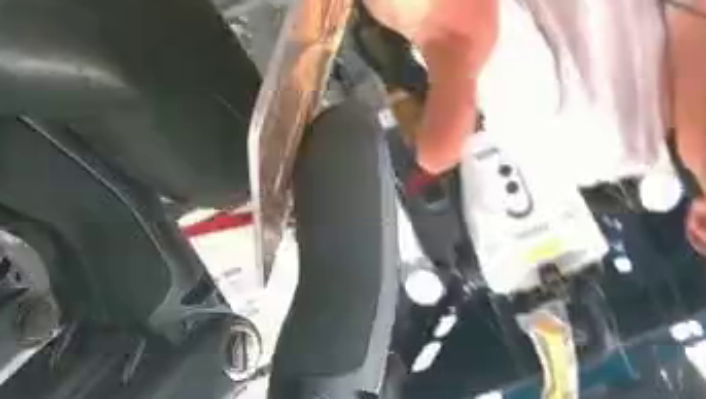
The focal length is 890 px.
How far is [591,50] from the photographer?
909 mm

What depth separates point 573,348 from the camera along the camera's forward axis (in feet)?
6.753

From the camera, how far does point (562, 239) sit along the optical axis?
6.850 feet

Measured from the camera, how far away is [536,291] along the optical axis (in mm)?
2142

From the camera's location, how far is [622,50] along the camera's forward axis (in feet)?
2.998

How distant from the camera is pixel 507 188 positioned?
2060 millimetres

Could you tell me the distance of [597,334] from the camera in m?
2.232
